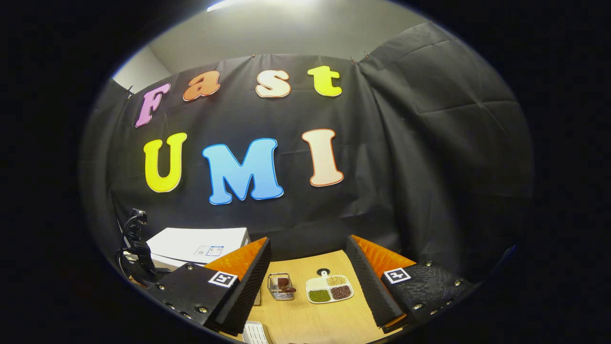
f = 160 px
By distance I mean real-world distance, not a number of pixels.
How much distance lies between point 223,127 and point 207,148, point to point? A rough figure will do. 13 centimetres
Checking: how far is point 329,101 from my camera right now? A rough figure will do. 74 centimetres
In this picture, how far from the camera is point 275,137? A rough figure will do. 67 centimetres
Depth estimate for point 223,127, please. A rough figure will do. 59 centimetres
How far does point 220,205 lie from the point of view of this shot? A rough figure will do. 60 centimetres
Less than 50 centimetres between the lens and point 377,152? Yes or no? no
